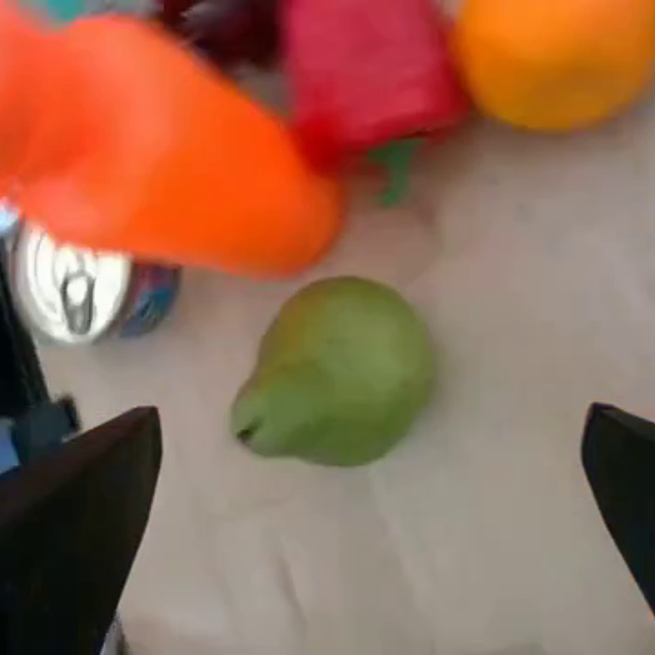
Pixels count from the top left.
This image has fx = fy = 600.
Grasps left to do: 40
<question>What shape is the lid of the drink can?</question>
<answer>Round</answer>
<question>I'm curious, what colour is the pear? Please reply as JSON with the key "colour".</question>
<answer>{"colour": "green"}</answer>
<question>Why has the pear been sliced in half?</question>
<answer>It hasn't; the pear is whole.</answer>
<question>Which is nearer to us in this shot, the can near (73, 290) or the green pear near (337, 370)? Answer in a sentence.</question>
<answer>Looking at the can near (73, 290) and the green pear near (337, 370), what sits nearer the lens is the green pear.</answer>
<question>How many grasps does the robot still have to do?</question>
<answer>40 grasps</answer>
